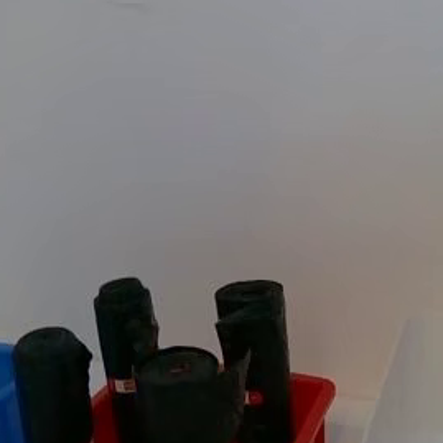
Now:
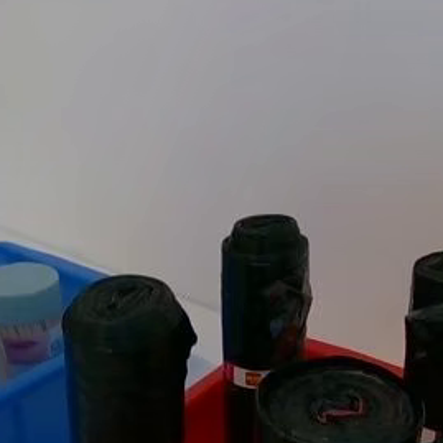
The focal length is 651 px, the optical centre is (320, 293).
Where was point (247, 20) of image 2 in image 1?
[79, 139]
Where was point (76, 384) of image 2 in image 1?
[26, 394]
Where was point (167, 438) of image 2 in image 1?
[84, 418]
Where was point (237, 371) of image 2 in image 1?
[117, 382]
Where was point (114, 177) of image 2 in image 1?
out of view
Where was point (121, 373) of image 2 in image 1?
[53, 381]
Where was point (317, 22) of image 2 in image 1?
[131, 137]
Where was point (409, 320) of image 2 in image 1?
[217, 325]
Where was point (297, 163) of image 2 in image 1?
[133, 236]
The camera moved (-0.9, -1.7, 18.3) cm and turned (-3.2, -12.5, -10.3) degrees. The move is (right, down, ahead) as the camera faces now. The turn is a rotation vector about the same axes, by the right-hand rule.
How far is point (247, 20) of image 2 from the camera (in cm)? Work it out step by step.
In image 1: (79, 139)
Lens distortion: small
Corrected for the turn = (79, 139) rotated by (3.2, 12.5, 10.3) degrees = (260, 82)
Shift in y = 82 - 20 = 62 px
Pixels from centre = 82 - 293 = -211 px
Depth = (focal length * move down - pixels from centre * move ahead) / shift = (651 * (-1.7) - (-211) * 18.3) / 62 = (-1106.7 - (-3861.3)) / 62 = 2754.6 / 62 = 44.4 cm
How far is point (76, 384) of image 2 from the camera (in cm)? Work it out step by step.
In image 1: (26, 394)
Lens distortion: small
Corrected for the turn = (26, 394) rotated by (3.2, 12.5, 10.3) degrees = (175, 313)
Shift in x = 175 - 76 = 99 px
Pixels from centre = 175 - 320 = -145 px
Depth = (focal length * move right - pixels from centre * move ahead) / shift = (651 * (-0.9) - (-145) * 18.3) / 99 = (-585.9 - (-2653.5)) / 99 = 2067.6 / 99 = 20.9 cm
